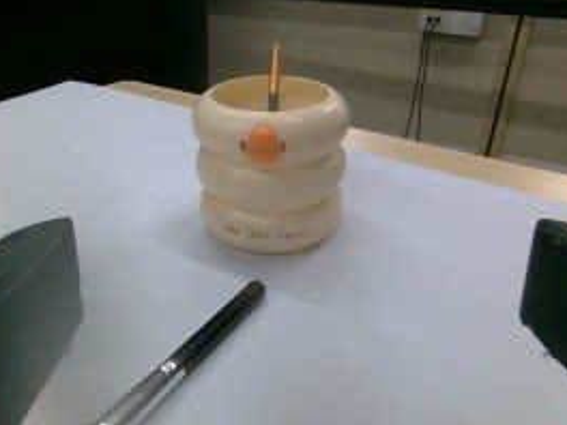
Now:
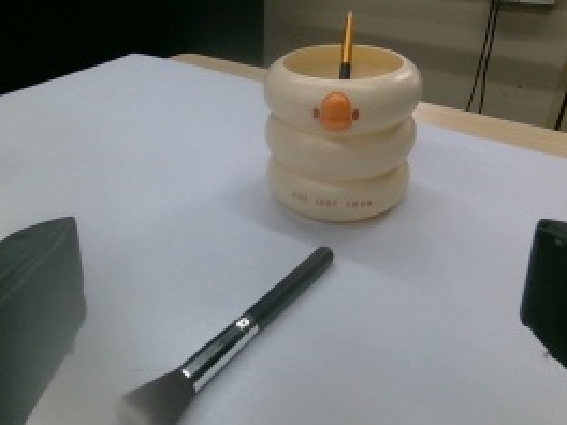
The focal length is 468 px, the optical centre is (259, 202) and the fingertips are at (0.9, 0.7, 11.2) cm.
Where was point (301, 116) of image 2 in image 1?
[229, 149]
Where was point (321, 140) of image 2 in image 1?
[250, 172]
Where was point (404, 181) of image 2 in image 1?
[337, 210]
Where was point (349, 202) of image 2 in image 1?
[280, 234]
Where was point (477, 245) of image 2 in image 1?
[409, 273]
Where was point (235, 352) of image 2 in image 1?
[161, 399]
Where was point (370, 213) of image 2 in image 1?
[303, 244]
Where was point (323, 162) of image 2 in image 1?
[253, 194]
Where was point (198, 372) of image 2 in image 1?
[119, 424]
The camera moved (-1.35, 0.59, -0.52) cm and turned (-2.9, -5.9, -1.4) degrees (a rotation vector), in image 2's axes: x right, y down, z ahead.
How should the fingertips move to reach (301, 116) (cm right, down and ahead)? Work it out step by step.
In image 1: (229, 149)
Lens distortion: small
With the camera's turn undone = (229, 149) rotated by (2.9, 5.9, 1.4) degrees = (279, 125)
Shift in x = 279 - 301 = -22 px
Pixels from centre = 279 - 259 = 20 px
Depth = (focal length × move right - pixels from centre × move ahead) / shift = (468 × (-1.35) - 20 × (-0.52)) / (-22) = (-631.8 - (-10.4)) / (-22) = -621.4 / (-22) = 28.2 cm
Right of the camera = (x - centre x) × depth / focal length = (301 - 259) × 28.2 / 468 = 2.5 cm
Down from the camera = (y - centre y) × depth / focal length = (116 - 202) × 28.2 / 468 = -5.2 cm
Offset = (right, down, depth) - fingertips = (2.5, -5.2, 28.2) - (0.9, 0.7, 11.2) = (1.6, -5.9, 17.0) cm
Between the fingers? no
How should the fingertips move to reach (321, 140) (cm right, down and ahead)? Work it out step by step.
In image 1: (250, 172)
Lens distortion: small
With the camera's turn undone = (250, 172) rotated by (2.9, 5.9, 1.4) degrees = (299, 148)
Shift in x = 299 - 321 = -22 px
Pixels from centre = 299 - 259 = 40 px
Depth = (focal length × move right - pixels from centre × move ahead) / shift = (468 × (-1.35) - 40 × (-0.52)) / (-22) = (-631.8 - (-20.8)) / (-22) = -611 / (-22) = 27.8 cm
Right of the camera = (x - centre x) × depth / focal length = (321 - 259) × 27.8 / 468 = 3.7 cm
Down from the camera = (y - centre y) × depth / focal length = (140 - 202) × 27.8 / 468 = -3.7 cm
Offset = (right, down, depth) - fingertips = (3.7, -3.7, 27.8) - (0.9, 0.7, 11.2) = (2.8, -4.4, 16.6) cm
Between the fingers? no
